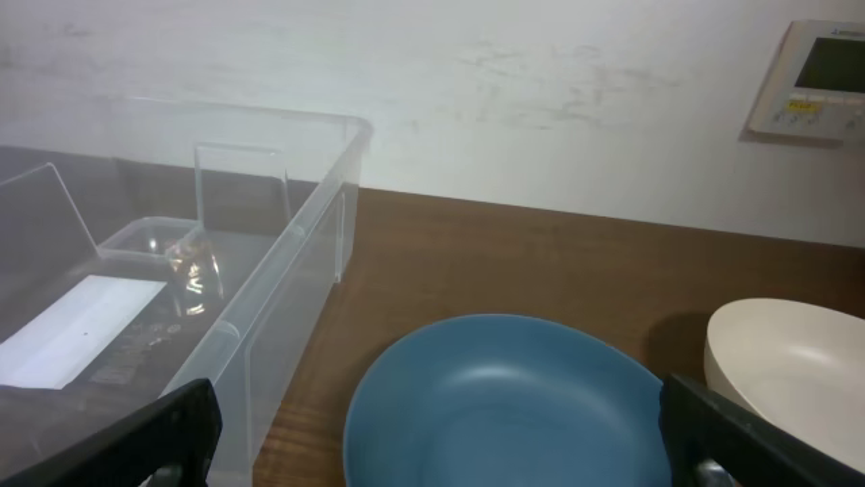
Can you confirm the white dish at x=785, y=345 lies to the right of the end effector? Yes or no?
Yes.

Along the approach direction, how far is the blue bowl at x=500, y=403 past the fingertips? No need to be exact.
0.16 metres.

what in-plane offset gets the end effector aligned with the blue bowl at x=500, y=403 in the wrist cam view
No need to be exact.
Right by 0.05 metres, down by 0.16 metres.

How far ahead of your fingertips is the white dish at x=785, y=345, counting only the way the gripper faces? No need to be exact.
0.24 metres.

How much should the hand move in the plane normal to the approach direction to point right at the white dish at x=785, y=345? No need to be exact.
Right by 0.31 metres, down by 0.17 metres.

